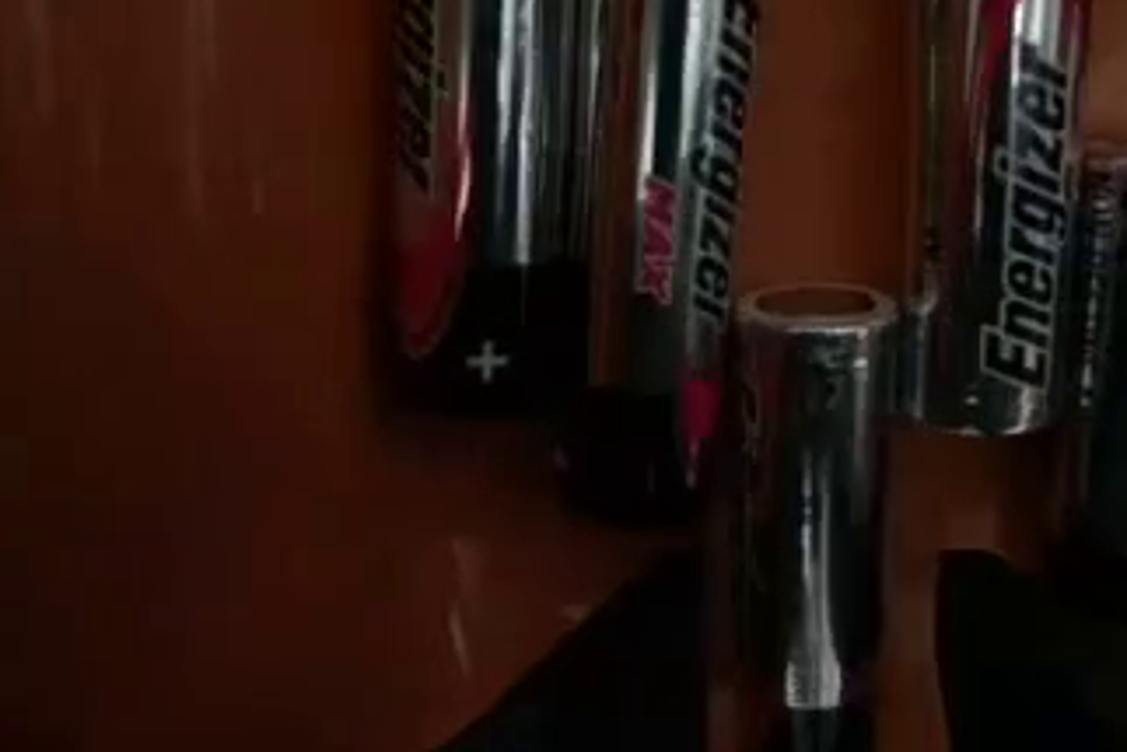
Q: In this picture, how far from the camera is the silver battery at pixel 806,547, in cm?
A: 10.1 cm
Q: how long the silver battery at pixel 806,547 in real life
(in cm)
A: 3.9 cm
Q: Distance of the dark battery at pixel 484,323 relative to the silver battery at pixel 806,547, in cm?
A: 3.4 cm
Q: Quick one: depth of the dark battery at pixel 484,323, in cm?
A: 9.5 cm
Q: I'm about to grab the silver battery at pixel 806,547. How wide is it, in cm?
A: 1.4 cm
